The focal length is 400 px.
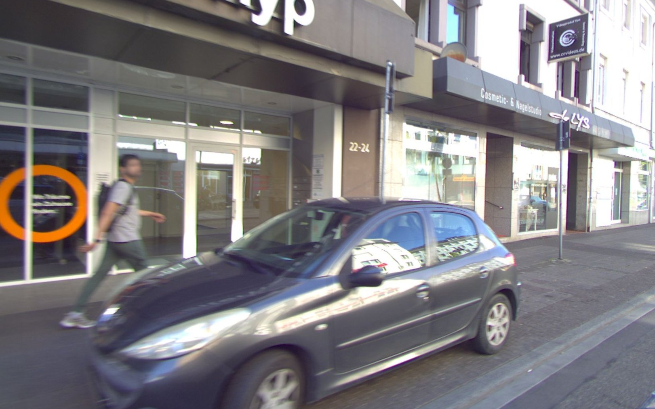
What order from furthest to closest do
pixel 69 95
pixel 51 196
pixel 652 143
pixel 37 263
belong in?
pixel 652 143 > pixel 37 263 > pixel 69 95 > pixel 51 196

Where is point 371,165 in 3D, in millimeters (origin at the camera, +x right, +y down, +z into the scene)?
(902, -769, 8128)

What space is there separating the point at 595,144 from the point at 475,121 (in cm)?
765

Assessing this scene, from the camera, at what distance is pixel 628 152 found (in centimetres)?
1573

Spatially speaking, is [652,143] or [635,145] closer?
[635,145]

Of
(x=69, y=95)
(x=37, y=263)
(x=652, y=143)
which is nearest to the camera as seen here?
(x=69, y=95)

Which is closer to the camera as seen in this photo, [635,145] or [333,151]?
[333,151]

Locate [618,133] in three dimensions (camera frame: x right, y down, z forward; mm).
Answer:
(9406, -2229, 12574)

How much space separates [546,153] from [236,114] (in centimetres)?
1105

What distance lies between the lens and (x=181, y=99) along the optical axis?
7.24 metres

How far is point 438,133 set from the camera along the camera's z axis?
33.1 feet

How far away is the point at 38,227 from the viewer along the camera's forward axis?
6.03m

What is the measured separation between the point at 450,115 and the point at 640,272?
16.2 feet

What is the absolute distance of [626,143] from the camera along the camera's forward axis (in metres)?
13.7

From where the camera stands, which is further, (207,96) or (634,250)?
(634,250)

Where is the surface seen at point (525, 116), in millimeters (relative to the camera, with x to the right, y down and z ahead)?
(4771, -2034, 9426)

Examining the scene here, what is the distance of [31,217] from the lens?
5.95 metres

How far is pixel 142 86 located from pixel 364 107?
13.0 feet

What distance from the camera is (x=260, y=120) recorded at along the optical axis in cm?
906

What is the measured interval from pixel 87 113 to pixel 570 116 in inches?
431

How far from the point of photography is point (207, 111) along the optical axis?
8249mm

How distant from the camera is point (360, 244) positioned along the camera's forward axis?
461cm

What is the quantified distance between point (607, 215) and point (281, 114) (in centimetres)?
1520
